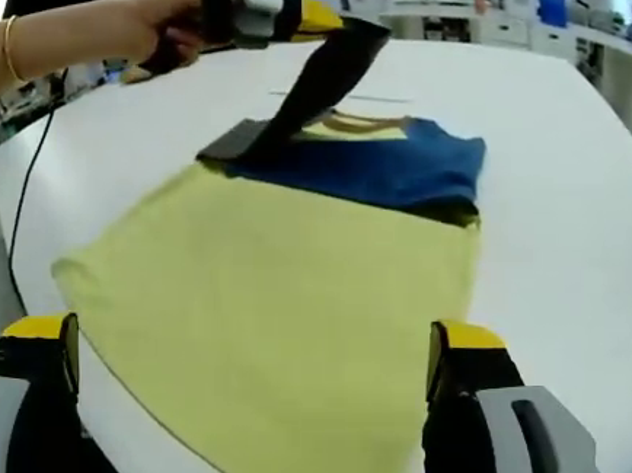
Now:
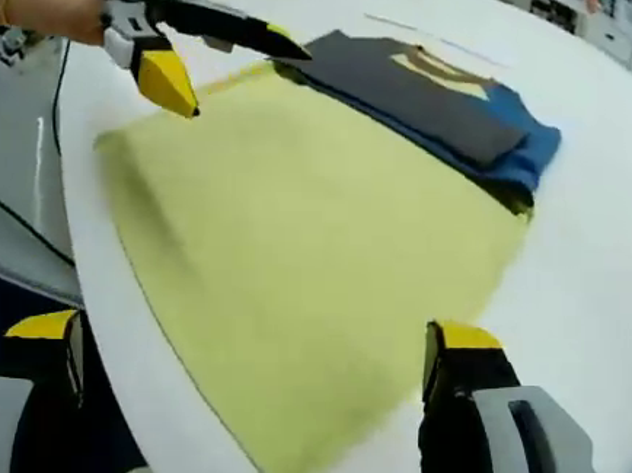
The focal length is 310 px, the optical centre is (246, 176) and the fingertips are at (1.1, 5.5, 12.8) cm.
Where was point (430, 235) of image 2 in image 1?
[387, 273]
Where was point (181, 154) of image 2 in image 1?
[136, 268]
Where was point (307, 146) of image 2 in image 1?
[252, 232]
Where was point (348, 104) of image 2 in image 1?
[277, 182]
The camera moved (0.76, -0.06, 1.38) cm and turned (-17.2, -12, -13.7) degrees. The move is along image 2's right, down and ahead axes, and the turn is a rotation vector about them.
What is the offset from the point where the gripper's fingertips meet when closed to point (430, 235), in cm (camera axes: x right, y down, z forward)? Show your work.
In image 1: (387, 273)
Lens distortion: too large to triangulate
Depth ~ 17.8 cm
Right of the camera ~ 12.3 cm
Down from the camera ~ 3.9 cm
Offset = (right, down, depth) - fingertips = (12.3, 3.9, 17.8) - (1.1, 5.5, 12.8) = (11.2, -1.6, 5.0) cm
Between the fingers? no
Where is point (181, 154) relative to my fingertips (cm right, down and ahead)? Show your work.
In image 1: (136, 268)
Lens distortion: too large to triangulate
Depth ~ 28.6 cm
Right of the camera = (x - centre x) * depth / focal length = (181 - 246) * 28.6 / 310 = -6.0 cm
Down from the camera = (y - centre y) * depth / focal length = (154 - 176) * 28.6 / 310 = -2.0 cm
Offset = (right, down, depth) - fingertips = (-6.0, -2.0, 28.6) - (1.1, 5.5, 12.8) = (-7.1, -7.5, 15.8) cm
Between the fingers? no
